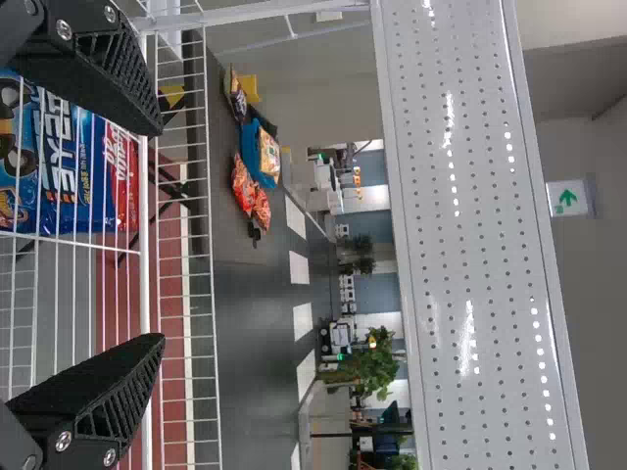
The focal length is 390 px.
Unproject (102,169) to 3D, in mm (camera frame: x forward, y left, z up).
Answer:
(499, 280, 82)

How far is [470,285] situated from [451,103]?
0.24 m

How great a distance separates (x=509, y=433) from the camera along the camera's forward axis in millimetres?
435

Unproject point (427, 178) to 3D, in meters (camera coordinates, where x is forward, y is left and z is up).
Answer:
(0.495, -0.140, 0.070)

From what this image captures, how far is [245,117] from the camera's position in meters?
1.68

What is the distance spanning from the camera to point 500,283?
18.20 inches

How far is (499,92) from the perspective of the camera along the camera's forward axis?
1.668 feet

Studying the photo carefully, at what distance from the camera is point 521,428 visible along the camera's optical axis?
0.43 metres

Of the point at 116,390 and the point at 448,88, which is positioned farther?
the point at 448,88

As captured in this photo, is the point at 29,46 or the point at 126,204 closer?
the point at 29,46

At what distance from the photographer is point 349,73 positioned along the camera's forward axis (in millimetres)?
1708

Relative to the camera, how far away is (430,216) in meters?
0.48

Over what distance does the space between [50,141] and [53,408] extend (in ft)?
1.49

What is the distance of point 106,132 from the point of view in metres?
0.50

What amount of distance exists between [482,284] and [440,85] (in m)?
0.27

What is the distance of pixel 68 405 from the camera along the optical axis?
0.338ft

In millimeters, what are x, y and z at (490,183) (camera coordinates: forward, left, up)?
(487, -218, 62)

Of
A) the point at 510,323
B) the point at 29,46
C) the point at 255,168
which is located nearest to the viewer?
the point at 29,46

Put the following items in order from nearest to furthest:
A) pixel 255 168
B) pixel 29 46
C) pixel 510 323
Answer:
pixel 29 46 → pixel 510 323 → pixel 255 168

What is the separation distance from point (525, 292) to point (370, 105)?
1.70 meters

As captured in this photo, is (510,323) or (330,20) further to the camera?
(330,20)

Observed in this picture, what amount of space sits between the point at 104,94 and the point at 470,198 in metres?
0.45

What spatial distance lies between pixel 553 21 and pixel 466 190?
1.56m
